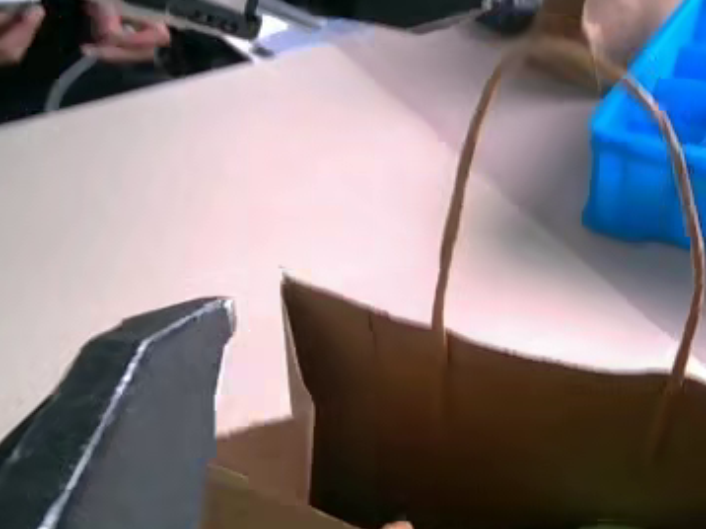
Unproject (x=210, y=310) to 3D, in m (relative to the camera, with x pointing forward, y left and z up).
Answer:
(0.100, 0.018, -0.006)

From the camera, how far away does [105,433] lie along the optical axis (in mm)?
69

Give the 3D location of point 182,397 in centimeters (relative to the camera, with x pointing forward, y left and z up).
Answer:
(8.7, 1.8, -1.4)

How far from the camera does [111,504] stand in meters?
0.068

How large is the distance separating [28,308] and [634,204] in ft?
1.301

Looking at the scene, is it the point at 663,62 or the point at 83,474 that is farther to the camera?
the point at 663,62

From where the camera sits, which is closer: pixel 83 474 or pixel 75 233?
pixel 83 474

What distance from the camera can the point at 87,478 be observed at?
0.065 metres

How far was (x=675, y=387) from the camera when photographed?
0.779 feet

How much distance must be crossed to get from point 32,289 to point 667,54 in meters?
0.499

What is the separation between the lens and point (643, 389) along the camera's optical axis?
24.3 cm

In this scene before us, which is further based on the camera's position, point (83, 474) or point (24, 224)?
point (24, 224)

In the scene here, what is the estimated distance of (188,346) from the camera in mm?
90

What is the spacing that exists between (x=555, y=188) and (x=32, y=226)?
386mm

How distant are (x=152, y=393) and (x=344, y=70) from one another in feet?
2.352

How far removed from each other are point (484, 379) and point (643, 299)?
25.4cm

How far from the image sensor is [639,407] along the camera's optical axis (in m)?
0.248

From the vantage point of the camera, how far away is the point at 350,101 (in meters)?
0.715

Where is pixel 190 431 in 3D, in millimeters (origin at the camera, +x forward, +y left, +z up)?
(89, 18, -18)

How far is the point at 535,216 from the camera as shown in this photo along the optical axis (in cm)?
54.6
